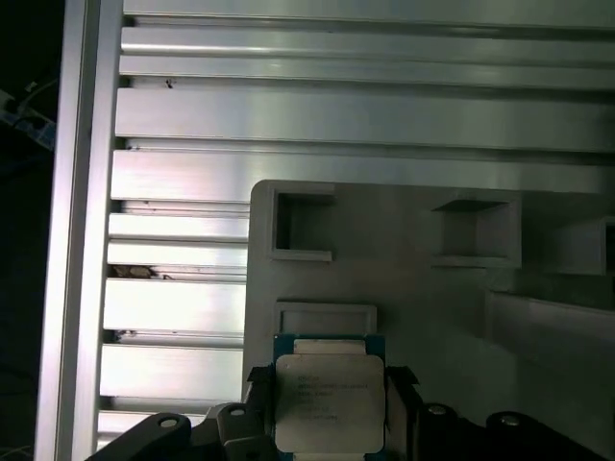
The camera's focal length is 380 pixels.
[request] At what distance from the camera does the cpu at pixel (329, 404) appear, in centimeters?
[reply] 14.3
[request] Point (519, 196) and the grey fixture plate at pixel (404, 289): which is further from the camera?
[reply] grey fixture plate at pixel (404, 289)
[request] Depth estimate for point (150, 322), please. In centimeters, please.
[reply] 23.0
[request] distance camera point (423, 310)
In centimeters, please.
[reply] 22.4
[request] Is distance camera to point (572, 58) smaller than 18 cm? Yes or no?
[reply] no
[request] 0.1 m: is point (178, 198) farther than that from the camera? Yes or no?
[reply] yes
